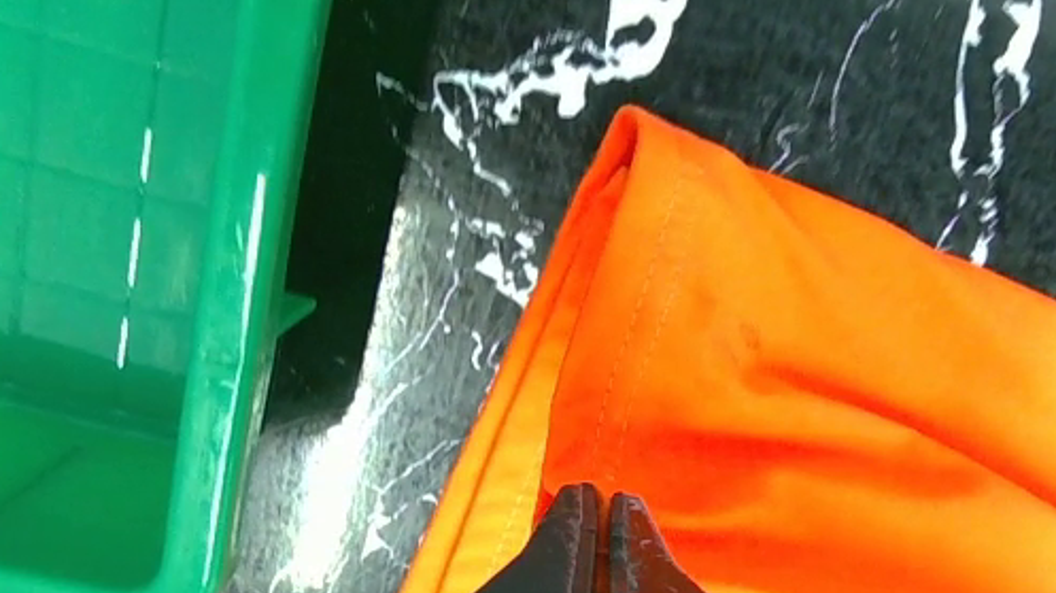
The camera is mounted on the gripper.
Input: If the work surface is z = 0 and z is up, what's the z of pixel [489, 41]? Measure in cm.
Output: 0.0 cm
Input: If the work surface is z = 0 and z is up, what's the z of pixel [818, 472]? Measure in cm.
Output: 2.0 cm
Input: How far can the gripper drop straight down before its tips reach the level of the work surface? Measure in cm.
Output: 7.1 cm
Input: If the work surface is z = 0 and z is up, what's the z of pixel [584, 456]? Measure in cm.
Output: 2.6 cm
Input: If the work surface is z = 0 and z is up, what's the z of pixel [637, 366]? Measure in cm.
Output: 2.3 cm
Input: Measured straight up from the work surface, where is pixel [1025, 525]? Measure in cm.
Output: 1.7 cm
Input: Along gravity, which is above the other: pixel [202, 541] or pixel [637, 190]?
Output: pixel [202, 541]
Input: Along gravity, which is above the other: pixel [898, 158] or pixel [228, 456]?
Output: pixel [228, 456]
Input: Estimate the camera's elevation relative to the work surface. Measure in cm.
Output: 20.7 cm
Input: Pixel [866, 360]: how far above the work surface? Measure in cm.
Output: 1.6 cm
